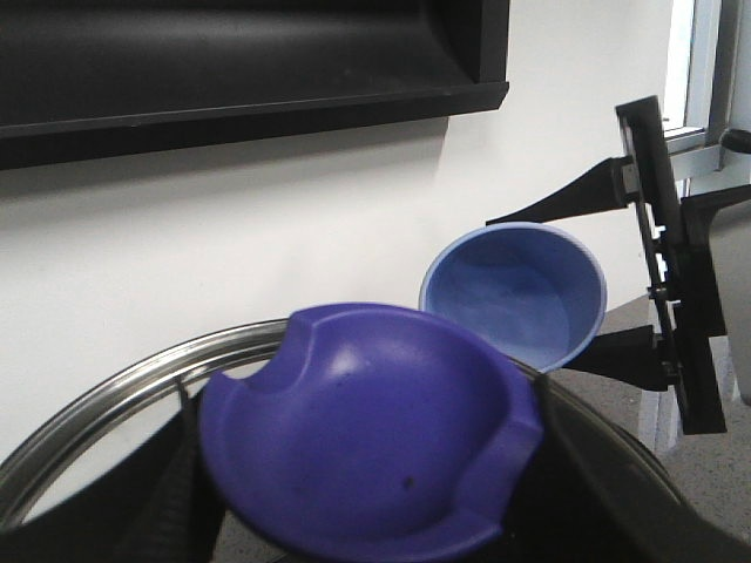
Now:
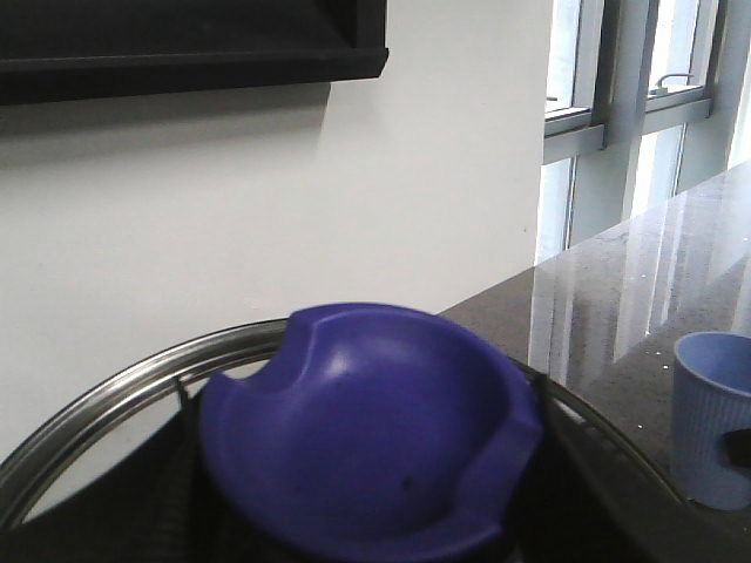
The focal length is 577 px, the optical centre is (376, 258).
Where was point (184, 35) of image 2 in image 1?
[329, 82]
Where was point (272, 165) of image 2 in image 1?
[395, 194]
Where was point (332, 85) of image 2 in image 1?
[450, 118]
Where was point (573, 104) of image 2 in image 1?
[686, 124]
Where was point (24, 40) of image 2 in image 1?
[203, 93]
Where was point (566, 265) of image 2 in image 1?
hidden
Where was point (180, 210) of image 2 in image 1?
[314, 236]
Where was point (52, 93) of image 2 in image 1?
[225, 137]
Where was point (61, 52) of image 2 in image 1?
[232, 101]
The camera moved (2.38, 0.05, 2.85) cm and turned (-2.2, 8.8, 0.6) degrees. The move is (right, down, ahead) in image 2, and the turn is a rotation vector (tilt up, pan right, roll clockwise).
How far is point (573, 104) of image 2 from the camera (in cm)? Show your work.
In image 1: (686, 124)
Lens distortion: small
Corrected for the turn = (686, 124) rotated by (2.2, -8.8, -0.6) degrees = (581, 107)
Shift in x = 581 - 573 = 8 px, too small to triangulate
Depth: about 150.0 cm
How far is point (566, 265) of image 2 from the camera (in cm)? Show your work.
In image 1: hidden, so can't triangulate
Depth: about 84.9 cm
